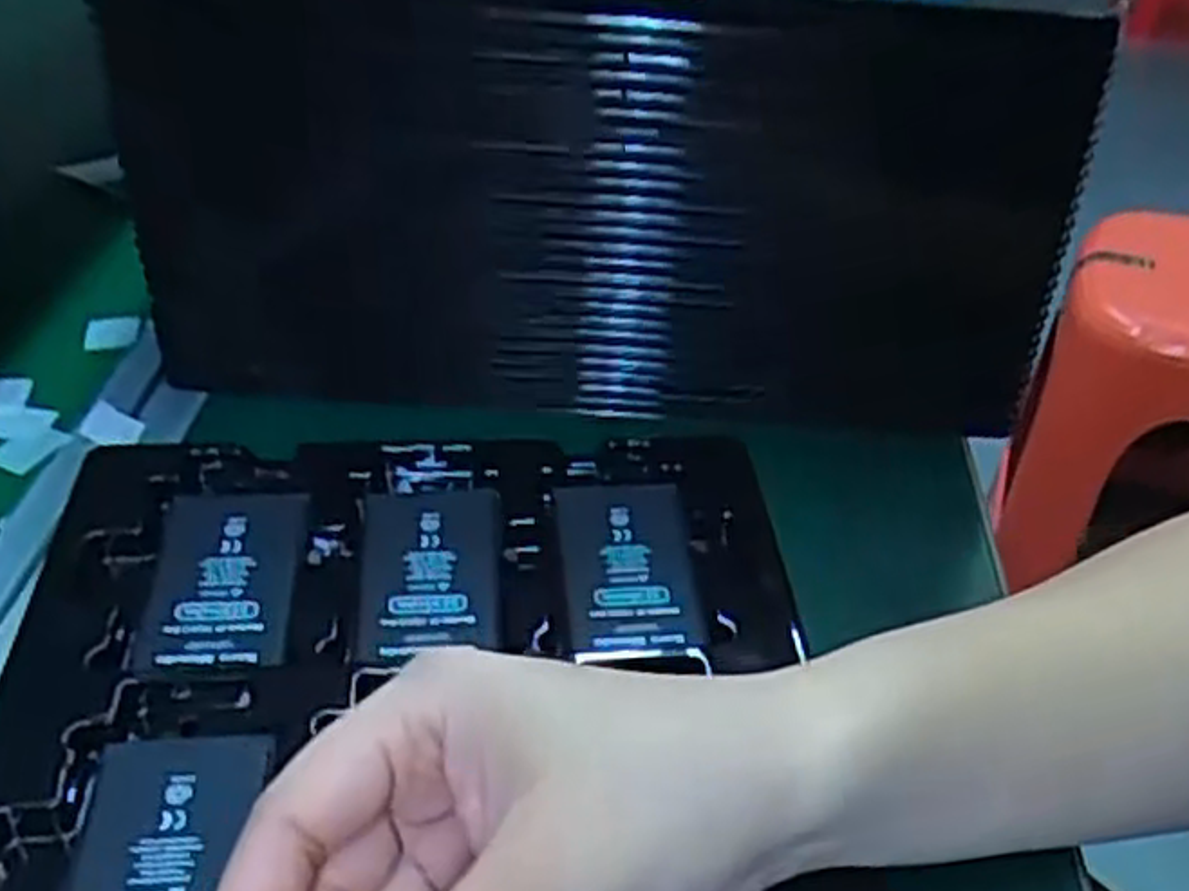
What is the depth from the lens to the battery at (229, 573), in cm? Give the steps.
Edges: (211, 494), (211, 671)
True span across the view ≈ 5.5 cm
Apparent span = 671 − 494 = 177 px
Focal length ≈ 1250 px
Distance = focal length × true span ÷ apparent span = 1250 × 5.5 ÷ 177 = 38.8 cm
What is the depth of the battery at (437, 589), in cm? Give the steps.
Edges: (398, 493), (398, 666)
True span across the view ≈ 5.5 cm
Apparent span = 666 − 493 = 173 px
Distance = focal length × true span ÷ apparent span = 1250 × 5.5 ÷ 173 = 39.7 cm
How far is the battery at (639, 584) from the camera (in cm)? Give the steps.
Edges: (629, 485), (629, 662)
True span across the view ≈ 5.8 cm
Apparent span = 662 − 485 = 177 px
Distance = focal length × true span ÷ apparent span = 1250 × 5.8 ÷ 177 = 41.0 cm
